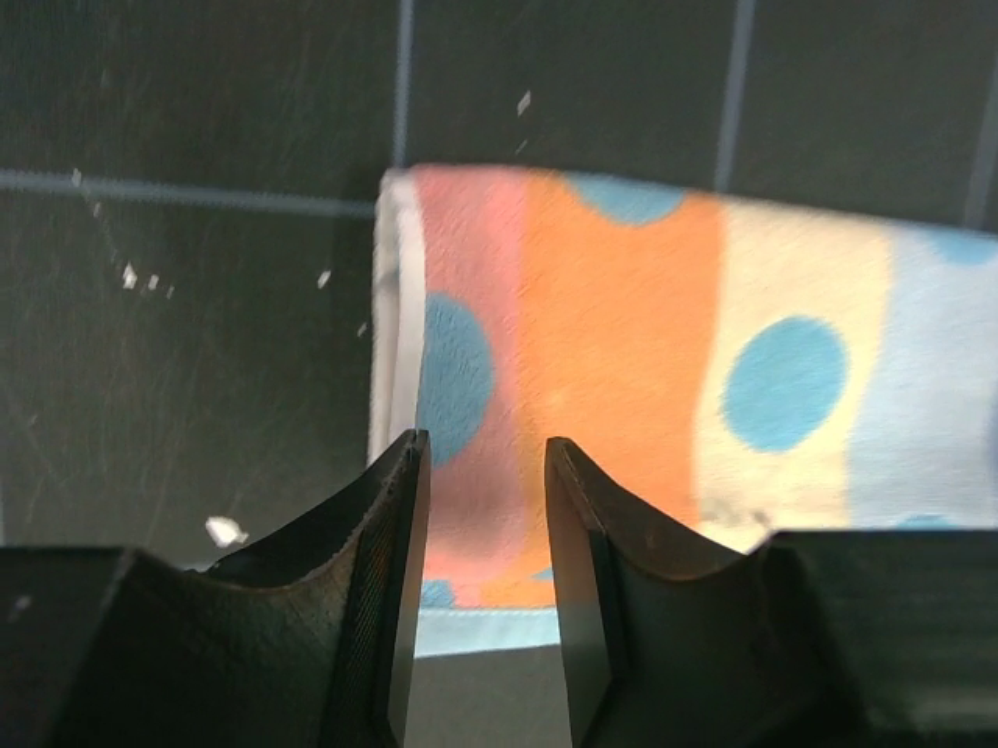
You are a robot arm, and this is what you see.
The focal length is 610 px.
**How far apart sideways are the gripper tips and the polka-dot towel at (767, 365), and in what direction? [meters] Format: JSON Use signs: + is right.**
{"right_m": 0.088}

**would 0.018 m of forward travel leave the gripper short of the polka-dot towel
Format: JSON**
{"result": true}

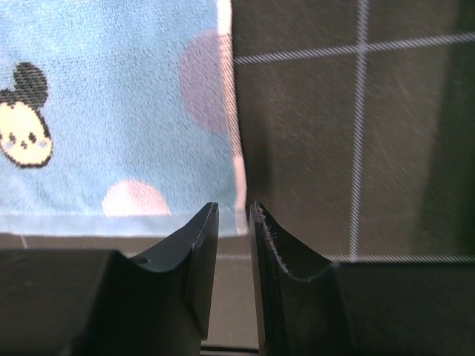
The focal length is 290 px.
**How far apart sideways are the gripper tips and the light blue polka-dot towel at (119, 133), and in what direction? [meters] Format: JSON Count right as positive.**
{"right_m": -0.063}

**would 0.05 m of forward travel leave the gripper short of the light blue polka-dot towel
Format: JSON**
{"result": false}

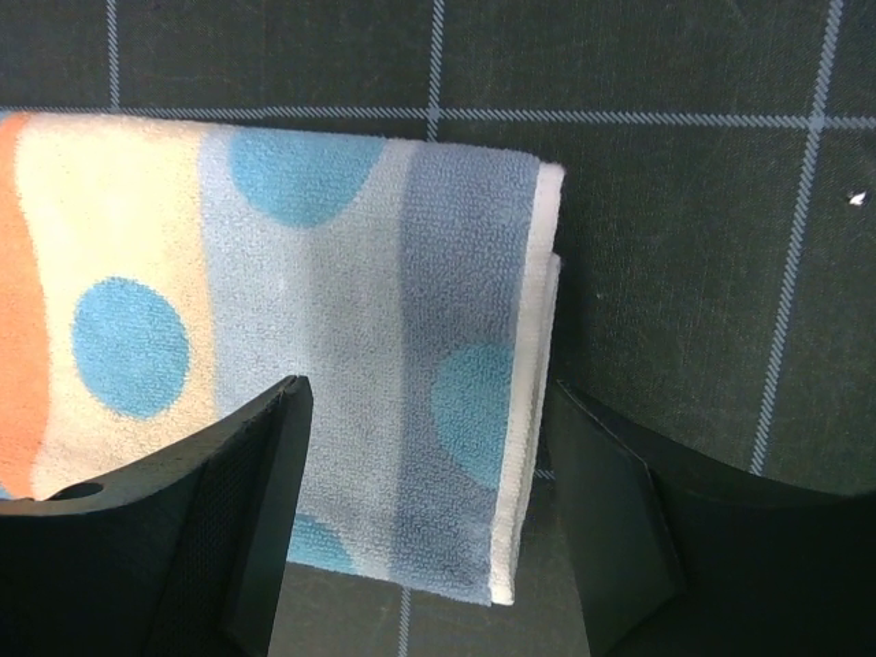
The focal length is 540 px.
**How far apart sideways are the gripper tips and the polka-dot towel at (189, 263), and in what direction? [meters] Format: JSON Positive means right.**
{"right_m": -0.071}

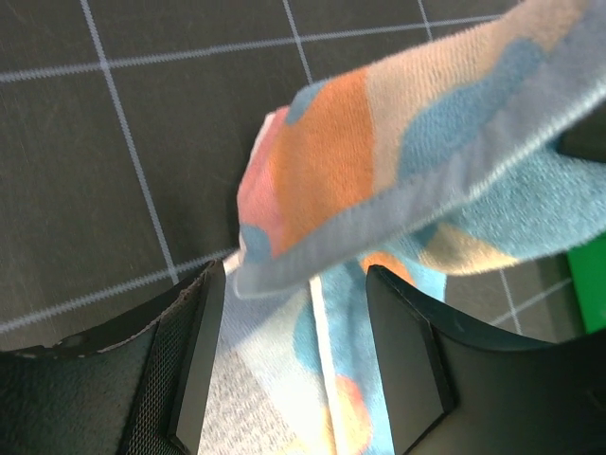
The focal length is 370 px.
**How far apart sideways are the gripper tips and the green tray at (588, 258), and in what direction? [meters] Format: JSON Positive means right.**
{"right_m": 0.221}

